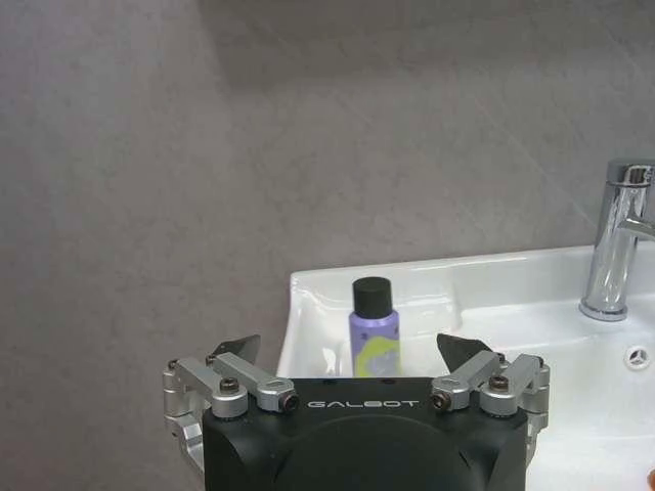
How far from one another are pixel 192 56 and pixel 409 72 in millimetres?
260

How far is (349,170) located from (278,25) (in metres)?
0.19

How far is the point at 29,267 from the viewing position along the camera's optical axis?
21.93 inches

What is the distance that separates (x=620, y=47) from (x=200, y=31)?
0.50m

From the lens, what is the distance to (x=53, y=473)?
0.66m

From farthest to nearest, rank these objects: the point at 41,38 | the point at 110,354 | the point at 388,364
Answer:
the point at 110,354
the point at 41,38
the point at 388,364

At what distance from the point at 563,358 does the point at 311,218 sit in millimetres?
345

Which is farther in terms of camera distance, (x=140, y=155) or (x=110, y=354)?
(x=110, y=354)

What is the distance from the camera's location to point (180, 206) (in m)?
0.53

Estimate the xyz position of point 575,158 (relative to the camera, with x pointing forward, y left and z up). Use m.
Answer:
(0.517, -0.319, 0.120)

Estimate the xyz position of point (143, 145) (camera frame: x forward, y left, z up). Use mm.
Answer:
(509, 234, 134)

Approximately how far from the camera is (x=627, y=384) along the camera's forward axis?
460 millimetres

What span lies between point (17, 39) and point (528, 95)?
2.021ft

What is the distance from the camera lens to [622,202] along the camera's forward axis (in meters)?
0.45

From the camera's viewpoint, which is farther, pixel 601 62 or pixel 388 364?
pixel 601 62

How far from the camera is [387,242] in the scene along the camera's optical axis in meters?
0.55

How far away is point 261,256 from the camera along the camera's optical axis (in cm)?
55.2

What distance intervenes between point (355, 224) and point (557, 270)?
10.86 inches

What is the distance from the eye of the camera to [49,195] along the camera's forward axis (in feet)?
1.73

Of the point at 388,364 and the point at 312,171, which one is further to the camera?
the point at 312,171

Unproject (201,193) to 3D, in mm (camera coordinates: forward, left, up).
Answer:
(527, 166, 75)

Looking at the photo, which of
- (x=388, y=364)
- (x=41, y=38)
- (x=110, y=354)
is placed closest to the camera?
(x=388, y=364)

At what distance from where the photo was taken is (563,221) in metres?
0.54
